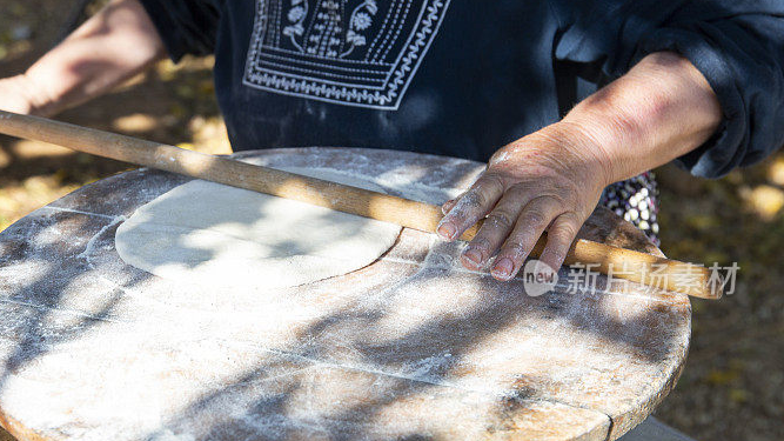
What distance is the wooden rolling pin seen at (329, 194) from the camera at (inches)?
44.5 inches.
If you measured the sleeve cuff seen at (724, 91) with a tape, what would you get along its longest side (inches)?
around 5.5 inches
